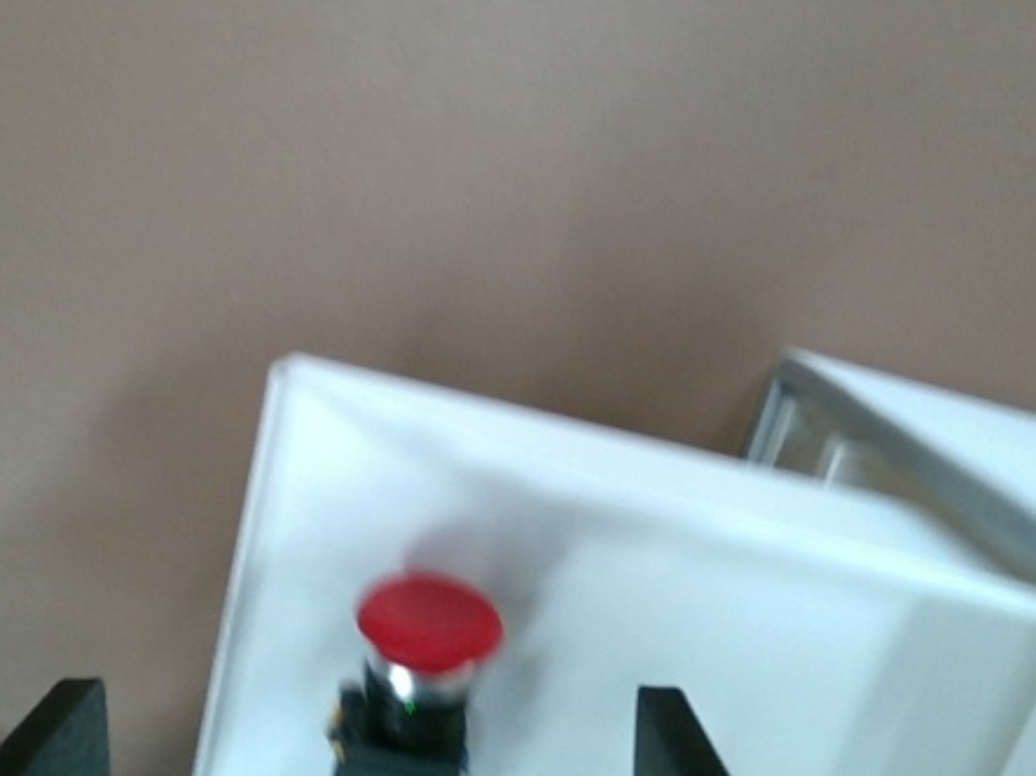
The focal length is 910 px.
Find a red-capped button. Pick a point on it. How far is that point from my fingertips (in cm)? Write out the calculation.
Where the fingertips would meet: at (378, 709), depth ≈ 16.4 cm
Red-capped button: at (429, 622), depth ≈ 23.7 cm
Forward = object depth − fingertip depth = 23.7 − 16.4 = 7.3 cm
Right of the fingertips ≈ 0.8 cm
Down from the fingertips ≈ 0.4 cm
Distance = √(forward² + right² + down²) = √(7.3² + 0.8² + 0.4²) = 7.4 cm
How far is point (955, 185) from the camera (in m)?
0.360
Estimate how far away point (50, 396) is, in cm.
40.7
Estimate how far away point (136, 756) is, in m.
0.453
